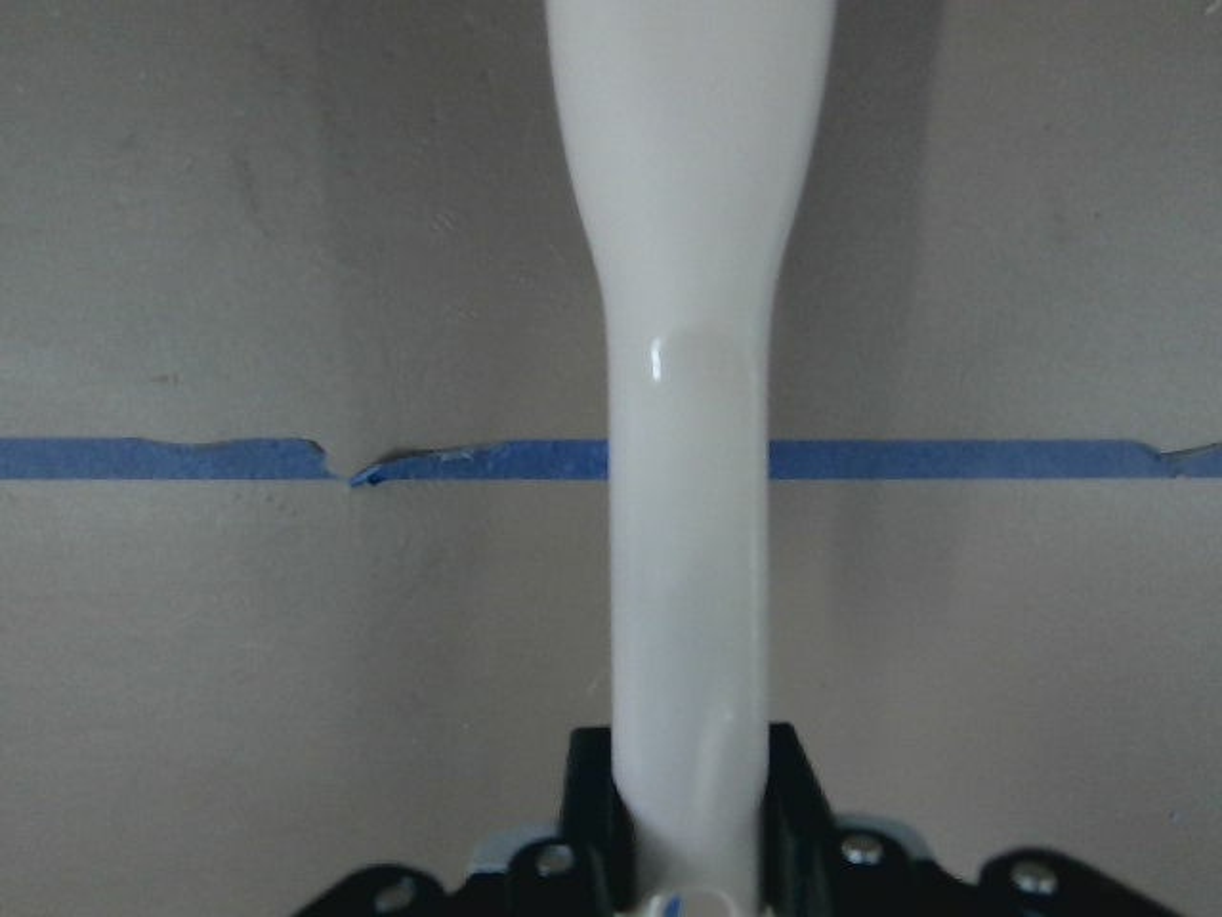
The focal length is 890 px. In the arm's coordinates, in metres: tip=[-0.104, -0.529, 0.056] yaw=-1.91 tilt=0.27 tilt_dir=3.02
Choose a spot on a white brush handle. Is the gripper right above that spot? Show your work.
White brush handle: at (690, 96)
Spot straight below the gripper: (681, 780)
Error right in the picture ≈ 0.002 m
Error up in the picture ≈ 0.114 m
Picture right, in the arm's axes = (cos(yaw), sin(yaw)) = (cos(-1.91), sin(-1.91)) = (-0.333, -0.943)
Picture up, in the arm's axes = (-sin(yaw), cos(yaw)) = (0.943, -0.333)
Move = error right × picture right + error up × picture up = 0.002 × (-0.333, -0.943) + 0.114 × (0.943, -0.333) = (0.107, -0.040) m
New position = tip + move = (-0.104, -0.529) + (0.107, -0.040) = (0.003, -0.569) m
Distance to move = √(0.107² + (-0.040)²) = 0.114 m
Lined up (within 0.02 m)? 0.114 ≥ 0.02, so no
